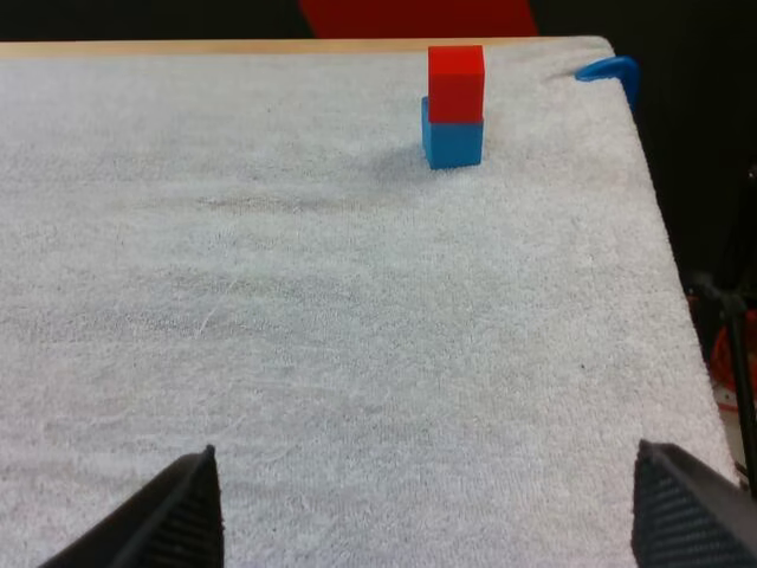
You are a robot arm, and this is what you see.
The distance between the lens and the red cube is 20 inches.
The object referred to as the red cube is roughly 2 inches long.
